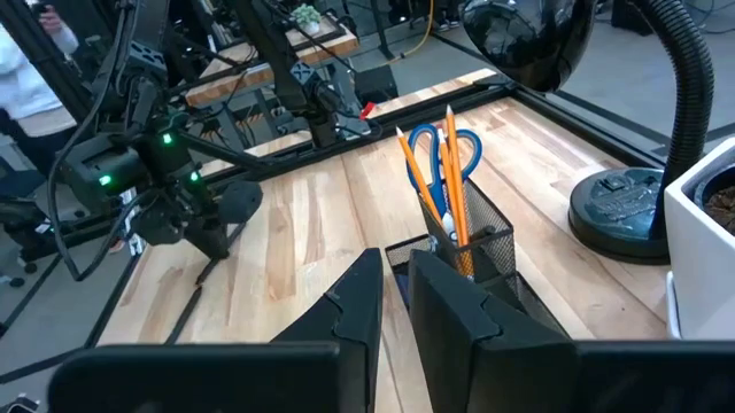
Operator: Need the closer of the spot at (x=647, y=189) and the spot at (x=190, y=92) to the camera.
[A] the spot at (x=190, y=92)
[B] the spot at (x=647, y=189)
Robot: [B]
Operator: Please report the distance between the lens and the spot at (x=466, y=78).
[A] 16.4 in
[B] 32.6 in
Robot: [B]
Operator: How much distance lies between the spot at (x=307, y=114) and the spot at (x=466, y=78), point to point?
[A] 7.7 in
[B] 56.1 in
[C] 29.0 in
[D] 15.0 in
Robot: [D]
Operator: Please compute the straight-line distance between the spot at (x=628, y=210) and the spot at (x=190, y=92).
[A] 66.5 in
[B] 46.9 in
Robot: [A]
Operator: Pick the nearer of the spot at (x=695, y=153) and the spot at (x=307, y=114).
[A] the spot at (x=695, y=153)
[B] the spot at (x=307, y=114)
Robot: [A]
